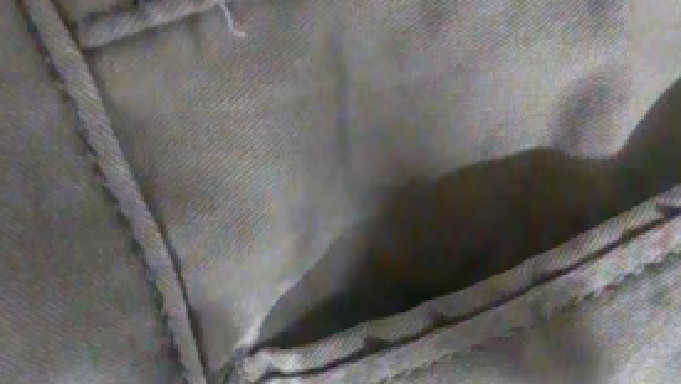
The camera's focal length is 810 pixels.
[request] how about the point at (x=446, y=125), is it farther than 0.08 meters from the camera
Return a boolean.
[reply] True
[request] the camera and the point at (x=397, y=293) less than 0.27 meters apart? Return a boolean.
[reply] True
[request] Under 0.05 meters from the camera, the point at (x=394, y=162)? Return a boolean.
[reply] False
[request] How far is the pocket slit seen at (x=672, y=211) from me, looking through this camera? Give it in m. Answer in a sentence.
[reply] Looking through the camera, the pocket slit seen at (x=672, y=211) is about 0.100 meters away.
